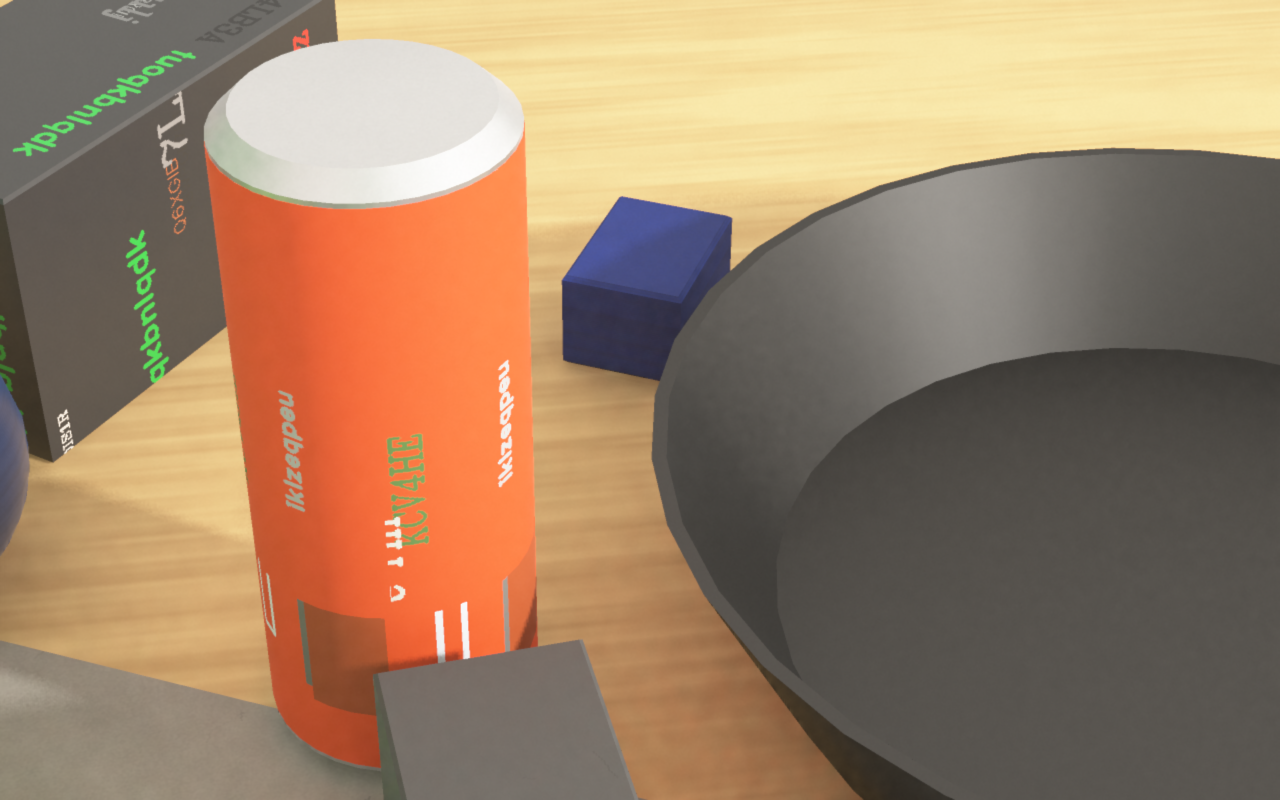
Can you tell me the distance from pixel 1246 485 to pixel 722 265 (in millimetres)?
139

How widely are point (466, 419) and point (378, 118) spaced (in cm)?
5.4

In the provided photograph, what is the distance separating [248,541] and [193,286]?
80mm

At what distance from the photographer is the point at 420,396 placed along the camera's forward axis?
35.9cm

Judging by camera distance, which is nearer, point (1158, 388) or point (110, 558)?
point (110, 558)

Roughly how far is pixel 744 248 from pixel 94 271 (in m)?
0.175

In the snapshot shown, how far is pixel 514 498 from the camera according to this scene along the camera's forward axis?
0.388m

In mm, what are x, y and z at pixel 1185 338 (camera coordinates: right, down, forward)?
(134, -15, 526)

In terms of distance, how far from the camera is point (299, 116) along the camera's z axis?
34.9 centimetres

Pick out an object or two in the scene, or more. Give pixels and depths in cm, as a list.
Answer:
- can (378, 367): 35.4 cm

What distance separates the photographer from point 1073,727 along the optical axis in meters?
0.421

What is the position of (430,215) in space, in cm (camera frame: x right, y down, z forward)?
(-3.3, -2.9, 34.0)

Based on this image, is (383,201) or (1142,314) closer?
(383,201)

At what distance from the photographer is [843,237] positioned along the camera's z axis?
19.68 inches

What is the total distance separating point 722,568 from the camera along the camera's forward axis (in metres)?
0.418

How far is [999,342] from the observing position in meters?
0.521

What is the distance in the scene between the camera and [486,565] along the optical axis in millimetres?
389

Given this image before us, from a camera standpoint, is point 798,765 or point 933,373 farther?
point 933,373
